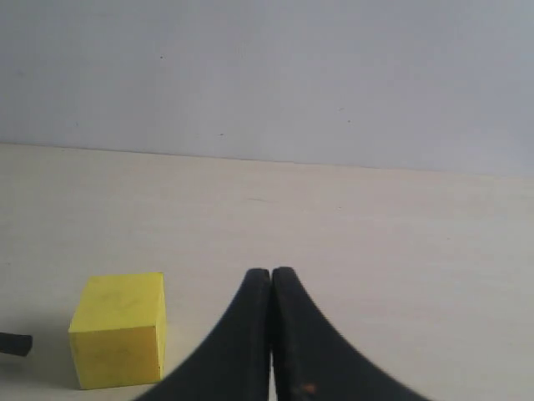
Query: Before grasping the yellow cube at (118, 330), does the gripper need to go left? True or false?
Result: True.
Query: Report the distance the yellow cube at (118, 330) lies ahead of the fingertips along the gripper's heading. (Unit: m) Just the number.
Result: 0.13
